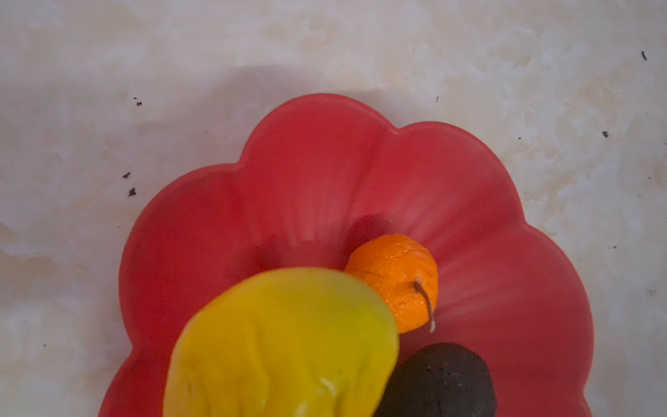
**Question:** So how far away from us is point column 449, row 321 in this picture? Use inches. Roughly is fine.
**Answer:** approx. 10 inches

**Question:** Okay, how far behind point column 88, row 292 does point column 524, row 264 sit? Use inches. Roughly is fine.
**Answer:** approx. 3 inches

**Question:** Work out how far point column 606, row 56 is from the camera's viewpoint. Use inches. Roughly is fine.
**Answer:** approx. 16 inches

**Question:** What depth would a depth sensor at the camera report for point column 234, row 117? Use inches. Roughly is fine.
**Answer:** approx. 9 inches

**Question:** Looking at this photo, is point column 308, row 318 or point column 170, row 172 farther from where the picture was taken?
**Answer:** point column 170, row 172

